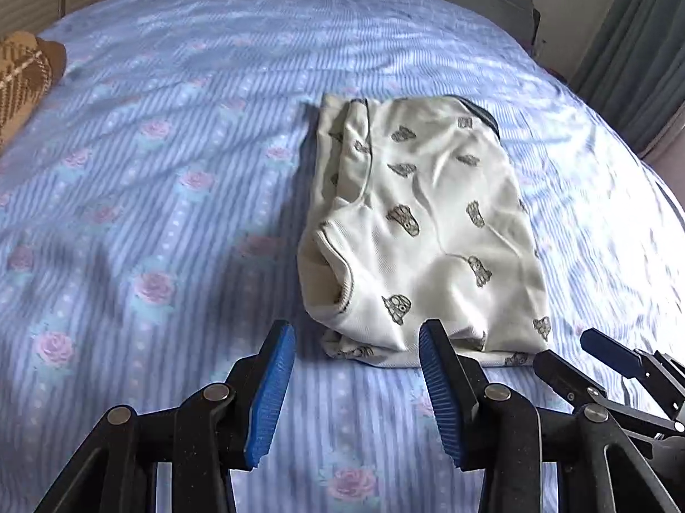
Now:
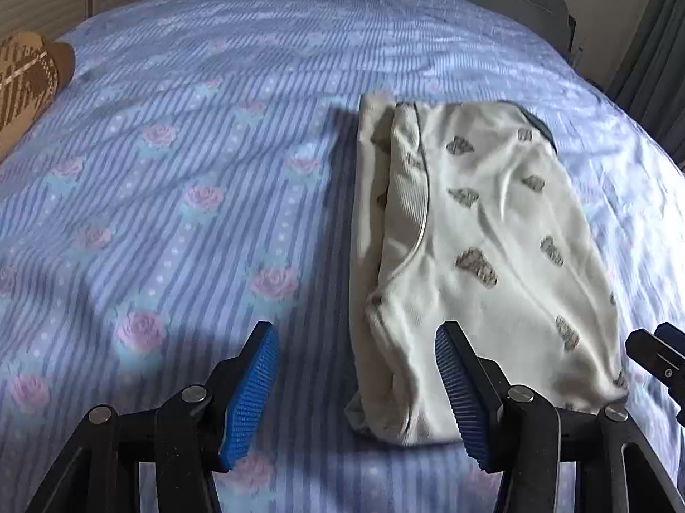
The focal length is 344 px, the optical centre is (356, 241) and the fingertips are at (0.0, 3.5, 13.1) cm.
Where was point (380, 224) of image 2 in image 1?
[332, 194]
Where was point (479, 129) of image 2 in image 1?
[422, 120]
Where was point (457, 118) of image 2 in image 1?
[402, 111]
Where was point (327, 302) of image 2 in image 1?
[300, 260]
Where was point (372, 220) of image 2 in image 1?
[324, 190]
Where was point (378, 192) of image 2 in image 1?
[331, 172]
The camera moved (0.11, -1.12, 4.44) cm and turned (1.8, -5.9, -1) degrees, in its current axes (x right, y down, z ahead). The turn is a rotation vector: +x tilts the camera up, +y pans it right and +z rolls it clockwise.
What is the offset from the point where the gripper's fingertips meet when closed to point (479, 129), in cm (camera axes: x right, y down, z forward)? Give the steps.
Match in image 1: (422, 120)
Lens distortion: too large to triangulate
Estimated depth ≈ 24.2 cm
Right of the camera ≈ 9.4 cm
Down from the camera ≈ -8.6 cm
From the fingertips = (right, down, depth) - fingertips = (9.4, -8.6, 24.2) - (0.0, 3.5, 13.1) = (9.4, -12.1, 11.1) cm
Between the fingers? no
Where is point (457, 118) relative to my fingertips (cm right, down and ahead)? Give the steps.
Match in image 1: (402, 111)
Lens distortion: too large to triangulate
Estimated depth ≈ 24.5 cm
Right of the camera ≈ 7.8 cm
Down from the camera ≈ -9.5 cm
From the fingertips = (right, down, depth) - fingertips = (7.8, -9.5, 24.5) - (0.0, 3.5, 13.1) = (7.8, -13.0, 11.4) cm
Between the fingers? no
